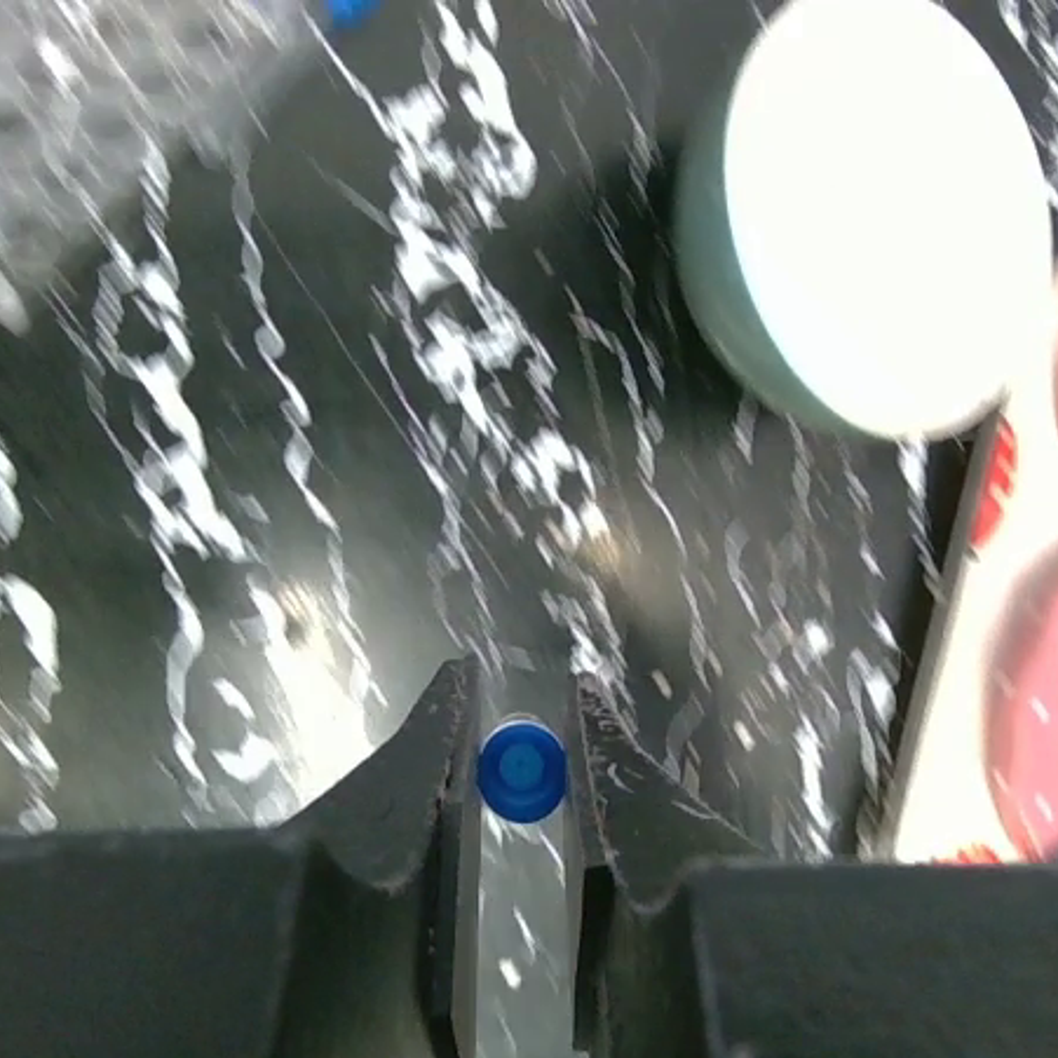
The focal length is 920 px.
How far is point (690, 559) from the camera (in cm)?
37.7
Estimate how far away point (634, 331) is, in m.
0.362
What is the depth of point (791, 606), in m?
0.402
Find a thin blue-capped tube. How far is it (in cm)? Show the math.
Pixel: (524, 770)
Endpoints: (521, 719), (521, 824)
Size in pixels = 824 - 719 = 105 px
True size ≈ 1.4 cm
Depth = focal length · true size / size in pixels = 920 · 1.4 / 105 = 12.3 cm
